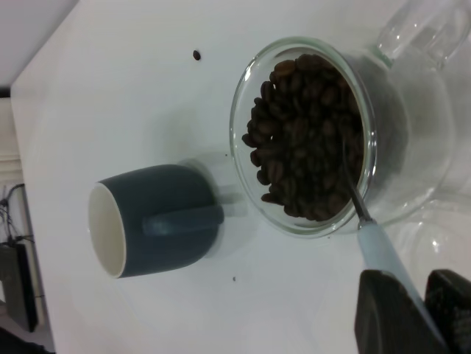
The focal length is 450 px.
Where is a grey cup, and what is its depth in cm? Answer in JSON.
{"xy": [157, 228], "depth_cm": 32.6}
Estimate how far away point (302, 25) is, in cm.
28.4
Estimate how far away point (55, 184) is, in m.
0.74
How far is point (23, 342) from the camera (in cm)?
206.8
